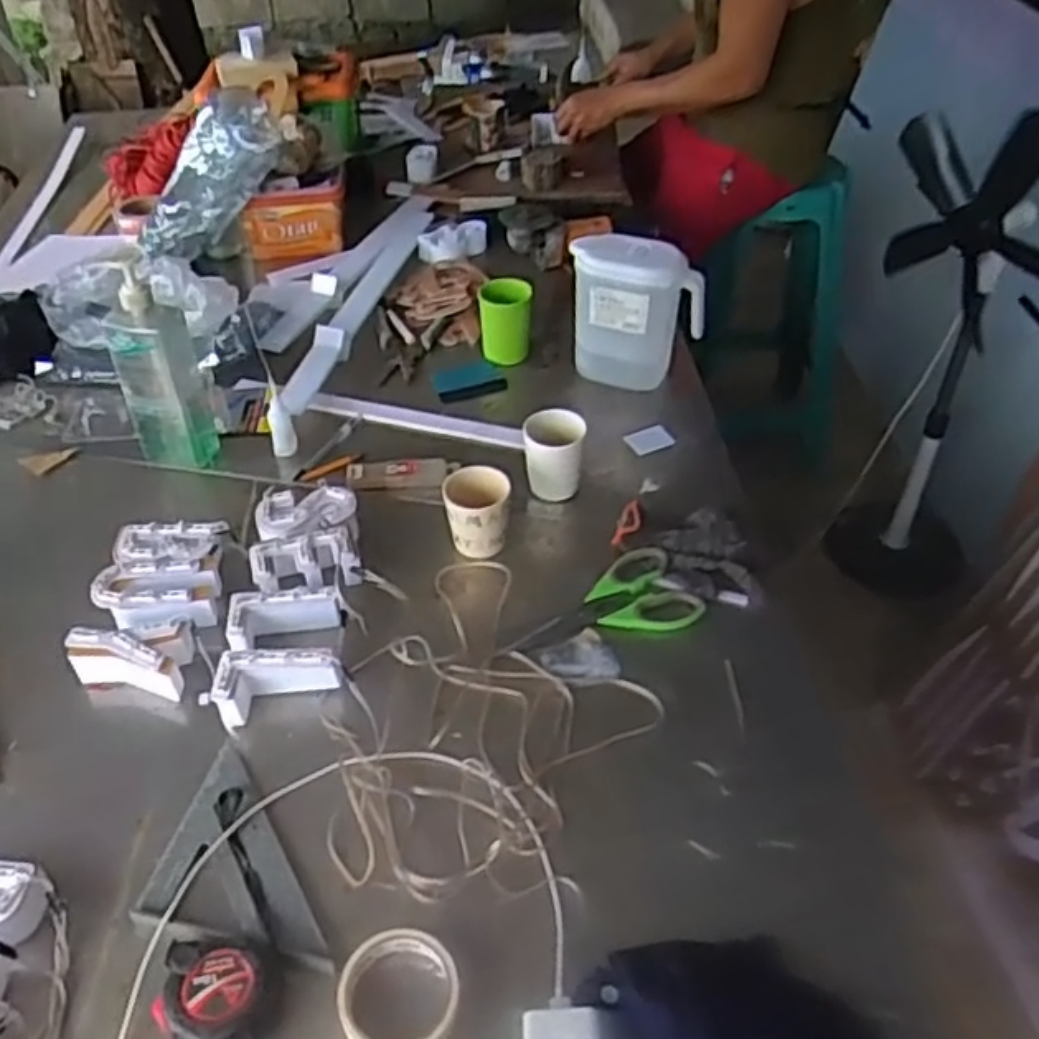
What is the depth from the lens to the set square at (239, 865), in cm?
77.9
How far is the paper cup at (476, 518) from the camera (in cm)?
104.1
